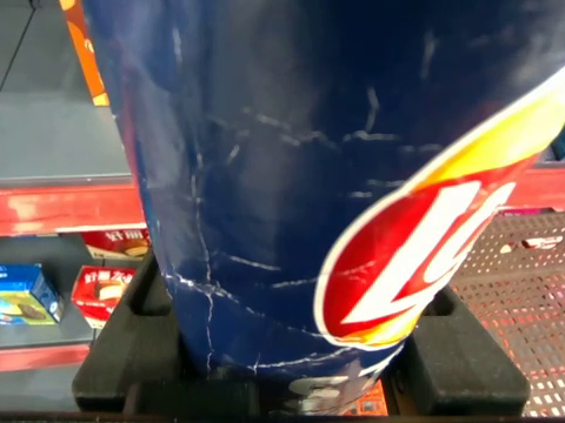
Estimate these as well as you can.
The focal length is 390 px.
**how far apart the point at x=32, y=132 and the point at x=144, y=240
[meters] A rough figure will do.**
0.32 meters

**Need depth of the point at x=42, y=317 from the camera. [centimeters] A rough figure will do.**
58 centimeters

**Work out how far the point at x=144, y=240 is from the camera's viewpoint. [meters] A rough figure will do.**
0.63 meters

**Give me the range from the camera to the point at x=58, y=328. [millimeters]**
590 millimeters

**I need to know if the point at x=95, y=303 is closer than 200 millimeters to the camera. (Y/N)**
N

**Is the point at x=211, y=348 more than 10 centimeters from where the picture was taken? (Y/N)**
N

